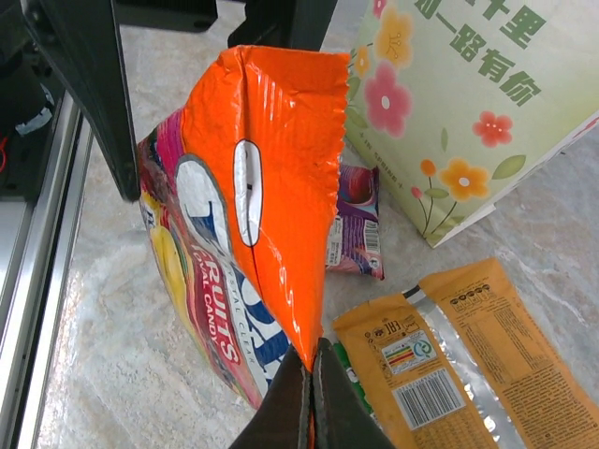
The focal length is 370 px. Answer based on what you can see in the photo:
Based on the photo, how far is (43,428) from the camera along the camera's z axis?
0.828 ft

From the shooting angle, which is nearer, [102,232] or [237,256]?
[237,256]

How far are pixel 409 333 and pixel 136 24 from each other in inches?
10.69

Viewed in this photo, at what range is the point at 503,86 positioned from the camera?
24.9cm

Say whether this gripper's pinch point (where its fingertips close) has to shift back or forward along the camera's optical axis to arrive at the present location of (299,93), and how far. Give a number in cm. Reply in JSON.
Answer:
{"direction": "back", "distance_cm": 2.0}

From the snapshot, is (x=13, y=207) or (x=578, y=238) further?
(x=578, y=238)

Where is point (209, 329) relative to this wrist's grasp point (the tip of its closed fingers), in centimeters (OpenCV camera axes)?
(-3.7, 0.4, 4.0)

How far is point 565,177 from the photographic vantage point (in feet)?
1.630

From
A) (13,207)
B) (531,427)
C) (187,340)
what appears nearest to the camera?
(531,427)

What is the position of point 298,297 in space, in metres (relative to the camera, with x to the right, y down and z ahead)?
(-0.001, 0.016, 0.081)

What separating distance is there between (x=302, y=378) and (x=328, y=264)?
0.870 feet

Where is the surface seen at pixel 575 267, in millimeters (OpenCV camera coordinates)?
(318, 49, 424)

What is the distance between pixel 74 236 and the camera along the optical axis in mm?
321

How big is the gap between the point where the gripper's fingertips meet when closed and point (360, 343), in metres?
0.223

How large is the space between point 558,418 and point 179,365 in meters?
0.277

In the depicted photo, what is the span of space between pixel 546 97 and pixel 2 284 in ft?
1.383

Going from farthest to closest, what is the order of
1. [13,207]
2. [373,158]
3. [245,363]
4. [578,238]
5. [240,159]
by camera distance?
1. [578,238]
2. [373,158]
3. [13,207]
4. [245,363]
5. [240,159]

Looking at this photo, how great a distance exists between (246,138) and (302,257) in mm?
28

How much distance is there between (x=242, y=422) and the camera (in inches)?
10.99

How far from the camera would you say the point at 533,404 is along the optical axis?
0.253 metres

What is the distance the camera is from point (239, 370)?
12.7 cm

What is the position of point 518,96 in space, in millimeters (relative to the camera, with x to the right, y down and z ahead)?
(146, -87, 246)

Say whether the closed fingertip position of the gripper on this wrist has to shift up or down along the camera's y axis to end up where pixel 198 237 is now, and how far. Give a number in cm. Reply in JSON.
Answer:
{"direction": "up", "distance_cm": 3.1}

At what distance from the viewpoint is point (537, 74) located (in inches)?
9.02

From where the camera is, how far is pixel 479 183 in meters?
0.307

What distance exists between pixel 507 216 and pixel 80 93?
0.456m

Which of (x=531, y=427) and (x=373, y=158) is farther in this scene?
(x=373, y=158)
